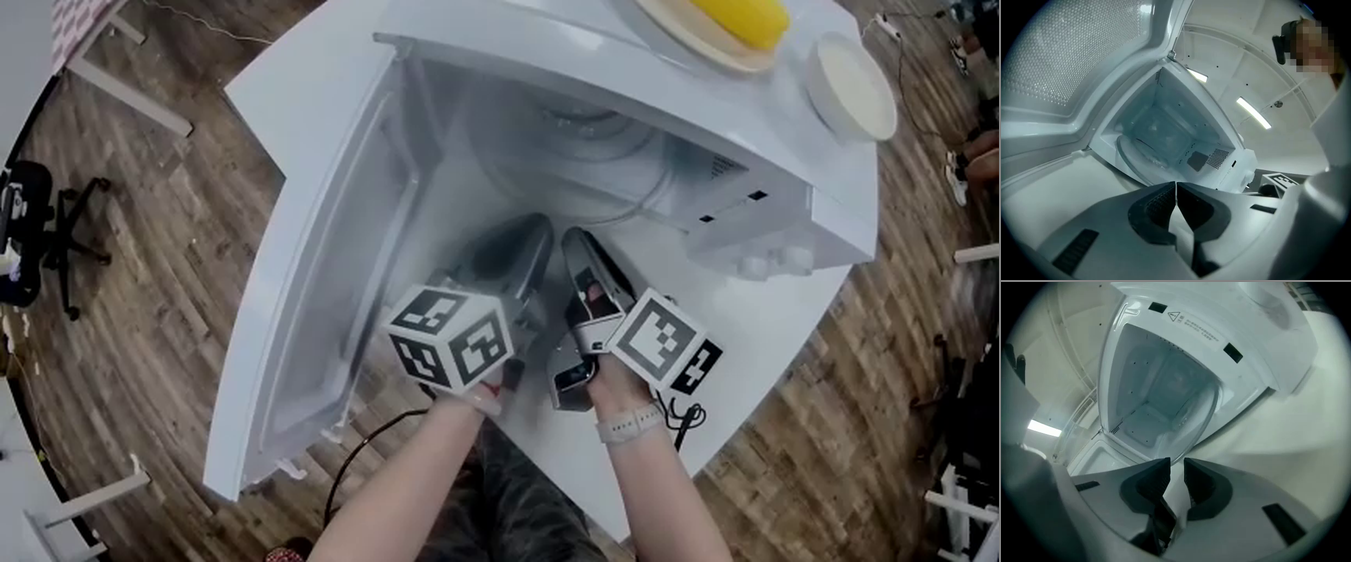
the surface at (x=1107, y=413) depth ... 16.5 cm
est. distance the surface at (x=1153, y=355) to the surface at (x=1135, y=447) ... 29.7 cm
the surface at (x=1153, y=355) observed depth ... 21.2 cm
point-to-point distance the surface at (x=1162, y=435)–the surface at (x=1107, y=413) ... 21.8 cm
